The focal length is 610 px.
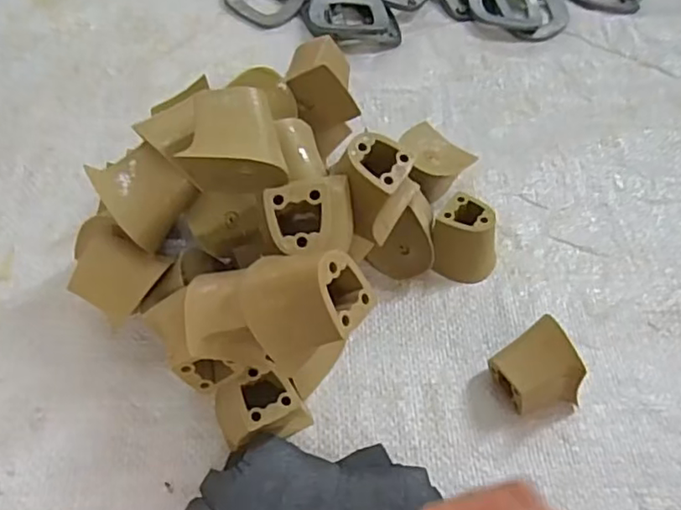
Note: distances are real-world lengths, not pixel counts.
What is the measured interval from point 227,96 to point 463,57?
0.896 ft

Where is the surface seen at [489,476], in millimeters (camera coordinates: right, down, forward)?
(76, 113, 308)

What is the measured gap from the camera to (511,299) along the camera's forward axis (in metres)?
0.370

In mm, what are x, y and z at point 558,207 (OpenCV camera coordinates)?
(147, -32, 415)

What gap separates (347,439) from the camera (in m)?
0.313

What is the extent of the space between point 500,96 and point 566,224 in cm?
12.1

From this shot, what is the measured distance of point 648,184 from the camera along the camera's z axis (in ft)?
1.423

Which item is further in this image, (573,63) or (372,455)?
(573,63)

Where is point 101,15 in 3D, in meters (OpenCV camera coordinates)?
(-0.184, -0.184, 0.470)

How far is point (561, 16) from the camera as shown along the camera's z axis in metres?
0.522

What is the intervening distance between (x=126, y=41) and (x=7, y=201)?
0.163m

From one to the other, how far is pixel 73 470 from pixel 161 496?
0.150ft

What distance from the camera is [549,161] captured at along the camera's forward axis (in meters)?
0.434

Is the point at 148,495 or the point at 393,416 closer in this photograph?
the point at 148,495

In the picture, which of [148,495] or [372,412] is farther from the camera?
[372,412]

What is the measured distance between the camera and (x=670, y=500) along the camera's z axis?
1.019 feet

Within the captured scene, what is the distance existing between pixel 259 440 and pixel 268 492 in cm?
2.6

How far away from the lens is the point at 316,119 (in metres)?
0.365

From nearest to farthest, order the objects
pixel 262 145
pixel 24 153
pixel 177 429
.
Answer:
pixel 262 145
pixel 177 429
pixel 24 153

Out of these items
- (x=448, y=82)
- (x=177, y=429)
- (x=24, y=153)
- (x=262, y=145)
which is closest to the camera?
(x=262, y=145)

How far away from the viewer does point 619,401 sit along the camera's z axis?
1.115 feet

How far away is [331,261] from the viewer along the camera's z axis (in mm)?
235

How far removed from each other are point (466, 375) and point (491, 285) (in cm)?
6.4
